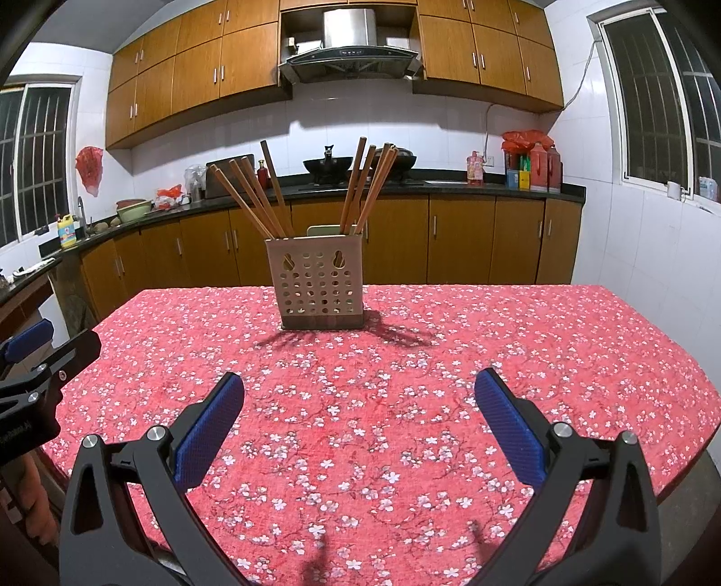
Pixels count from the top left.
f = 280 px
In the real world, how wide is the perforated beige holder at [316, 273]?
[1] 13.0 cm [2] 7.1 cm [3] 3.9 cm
[1]
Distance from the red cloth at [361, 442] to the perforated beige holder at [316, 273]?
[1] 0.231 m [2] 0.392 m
[1]
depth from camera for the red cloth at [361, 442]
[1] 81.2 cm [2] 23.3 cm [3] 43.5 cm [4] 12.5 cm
[2]
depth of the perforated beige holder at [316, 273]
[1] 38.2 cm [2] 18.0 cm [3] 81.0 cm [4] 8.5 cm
[1]
